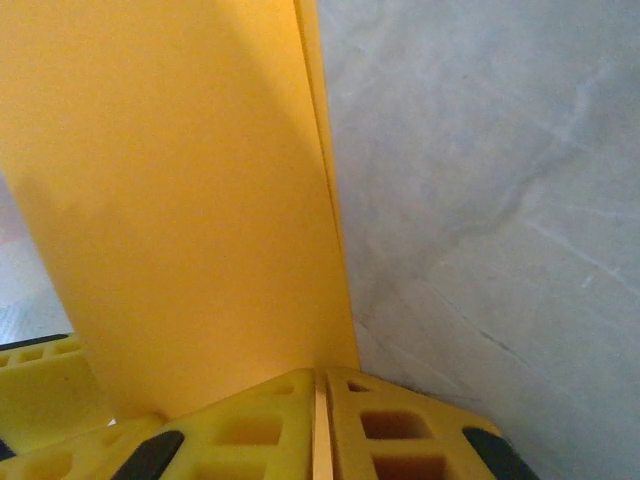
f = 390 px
[request] Quick one: the point at (502, 139) or the point at (261, 356), which is farther out from the camera?
[reply] point at (261, 356)
[request] how much farther is the point at (190, 137) compared to the point at (635, 210)
[cm] Digits only.
[reply] 2.8
[request] quick q: the point at (250, 78) under 12 cm from the cam?
[reply] yes
[request] The point at (189, 110) — depth? [cm] Digits only.
[reply] 7.1
[request] The point at (502, 139) to the point at (40, 102), how far? [cm] Digits only.
[reply] 8.5
